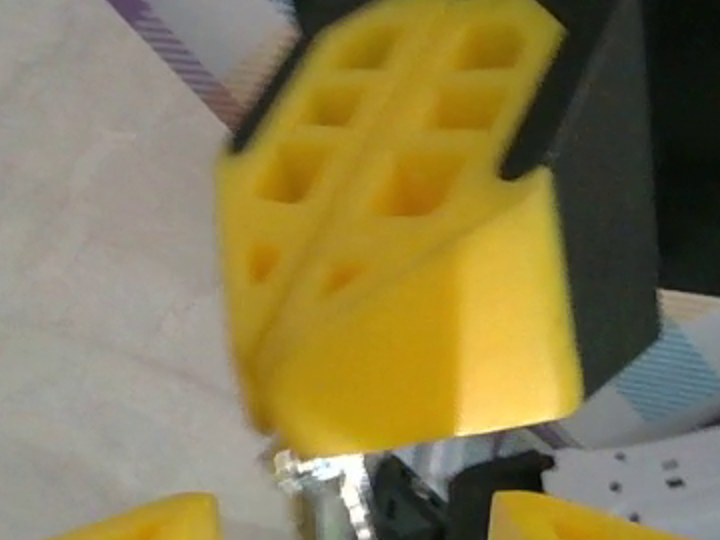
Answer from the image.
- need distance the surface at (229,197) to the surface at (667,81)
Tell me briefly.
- About 7.4 centimeters apart.
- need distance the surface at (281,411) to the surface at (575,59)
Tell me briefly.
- About 5.3 centimeters apart.
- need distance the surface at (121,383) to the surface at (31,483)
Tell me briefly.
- About 8.1 centimeters apart.
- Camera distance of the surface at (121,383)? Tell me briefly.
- Looks like 45.0 centimeters.
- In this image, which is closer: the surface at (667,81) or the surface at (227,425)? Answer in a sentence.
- That would be the surface at (667,81).
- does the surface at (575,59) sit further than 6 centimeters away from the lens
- Yes
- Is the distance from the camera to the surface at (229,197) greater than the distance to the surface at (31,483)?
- No
